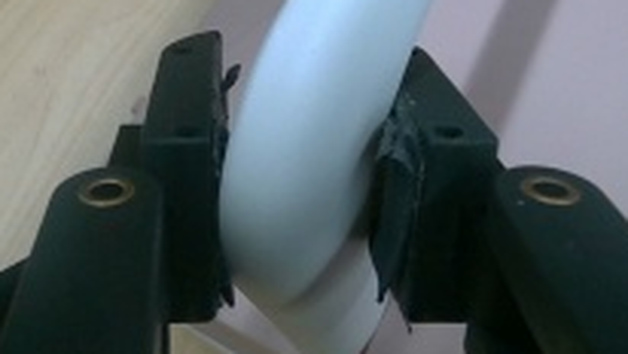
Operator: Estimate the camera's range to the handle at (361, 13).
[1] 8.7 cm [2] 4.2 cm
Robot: 1
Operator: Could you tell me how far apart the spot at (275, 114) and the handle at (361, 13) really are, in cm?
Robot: 1.7 cm.
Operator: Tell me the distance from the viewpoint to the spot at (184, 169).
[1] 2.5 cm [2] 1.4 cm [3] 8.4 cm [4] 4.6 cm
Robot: 3
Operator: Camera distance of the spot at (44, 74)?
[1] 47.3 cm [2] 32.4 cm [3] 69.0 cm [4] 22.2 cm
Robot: 2
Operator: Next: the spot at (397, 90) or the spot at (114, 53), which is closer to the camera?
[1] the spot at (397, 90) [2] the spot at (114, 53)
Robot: 1
